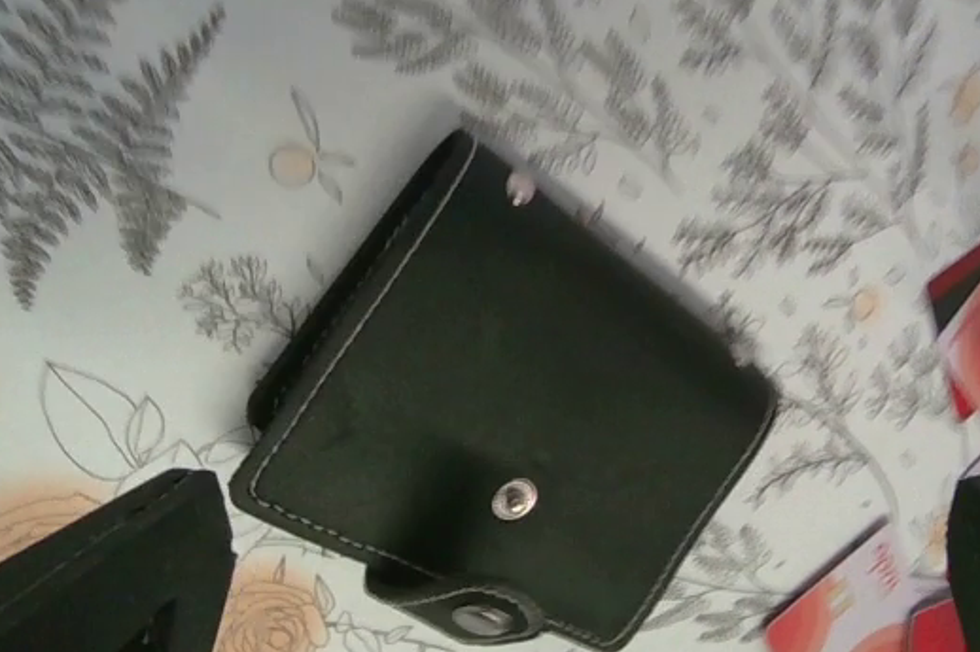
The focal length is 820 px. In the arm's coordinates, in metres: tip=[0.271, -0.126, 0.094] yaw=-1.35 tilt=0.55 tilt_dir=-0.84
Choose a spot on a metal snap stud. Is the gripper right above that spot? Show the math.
Metal snap stud: at (515, 499)
Going straight down, the gripper lands at: (415, 341)
Offset right in the picture ≈ 0.019 m
Offset up in the picture ≈ -0.037 m
Picture right, in the arm's axes = (cos(yaw), sin(yaw)) = (cos(-1.35), sin(-1.35)) = (0.219, -0.976)
Picture up, in the arm's axes = (-sin(yaw), cos(yaw)) = (0.976, 0.219)
Move = offset right * picture right + offset up * picture up = 0.019 * (0.219, -0.976) + (-0.037) * (0.976, 0.219) = (-0.032, -0.027) m
Goal = tip + move = (0.271, -0.126) + (-0.032, -0.027) = (0.239, -0.153) m
Distance to move = sqrt((-0.032)^2 + (-0.027)^2) = 0.042 m
Lined up (within 0.02 m)? 0.042 >= 0.02, so no
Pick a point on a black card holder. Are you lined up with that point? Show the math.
Black card holder: at (509, 414)
Going straight down, the gripper lands at: (415, 341)
Offset right in the picture ≈ 0.019 m
Offset up in the picture ≈ -0.019 m
Picture right, in the arm's axes = (cos(yaw), sin(yaw)) = (cos(-1.35), sin(-1.35)) = (0.219, -0.976)
Picture up, in the arm's axes = (-sin(yaw), cos(yaw)) = (0.976, 0.219)
Move = offset right * picture right + offset up * picture up = 0.019 * (0.219, -0.976) + (-0.019) * (0.976, 0.219) = (-0.014, -0.023) m
Goal = tip + move = (0.271, -0.126) + (-0.014, -0.023) = (0.257, -0.149) m
Distance to move = sqrt((-0.014)^2 + (-0.023)^2) = 0.027 m
Lined up (within 0.02 m)? 0.027 >= 0.02, so no
